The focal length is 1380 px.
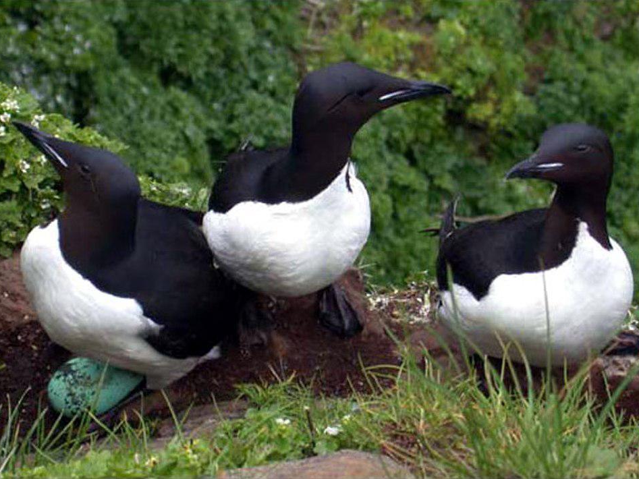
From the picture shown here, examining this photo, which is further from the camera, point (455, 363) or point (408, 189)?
point (408, 189)

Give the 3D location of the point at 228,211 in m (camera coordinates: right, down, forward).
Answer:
(-0.35, -0.11, 5.26)

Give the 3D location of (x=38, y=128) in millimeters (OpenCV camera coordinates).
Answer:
(-1162, -459, 5689)

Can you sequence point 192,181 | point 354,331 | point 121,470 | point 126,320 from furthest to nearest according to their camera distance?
1. point 192,181
2. point 354,331
3. point 126,320
4. point 121,470

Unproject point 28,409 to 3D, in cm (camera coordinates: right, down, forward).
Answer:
(-118, 69, 558)

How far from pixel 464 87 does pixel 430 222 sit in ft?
3.20

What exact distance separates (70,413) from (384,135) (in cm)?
385

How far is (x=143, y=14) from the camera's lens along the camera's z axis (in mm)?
8463

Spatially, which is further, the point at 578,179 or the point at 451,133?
the point at 451,133

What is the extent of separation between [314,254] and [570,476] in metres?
1.66

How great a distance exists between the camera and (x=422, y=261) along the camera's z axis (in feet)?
27.9

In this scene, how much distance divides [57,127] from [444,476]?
2.72 m

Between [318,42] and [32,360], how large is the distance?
159 inches

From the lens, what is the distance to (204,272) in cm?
538

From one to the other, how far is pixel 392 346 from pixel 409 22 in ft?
13.0

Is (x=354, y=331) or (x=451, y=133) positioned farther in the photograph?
(x=451, y=133)

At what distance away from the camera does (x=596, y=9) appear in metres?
10.2

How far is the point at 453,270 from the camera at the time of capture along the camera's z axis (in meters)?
5.37

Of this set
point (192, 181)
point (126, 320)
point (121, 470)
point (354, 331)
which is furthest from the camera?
point (192, 181)

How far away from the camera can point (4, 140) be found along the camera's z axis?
5.78 m

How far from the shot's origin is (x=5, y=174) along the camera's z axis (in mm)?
5778

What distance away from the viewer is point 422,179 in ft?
29.2

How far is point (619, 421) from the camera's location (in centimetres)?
494
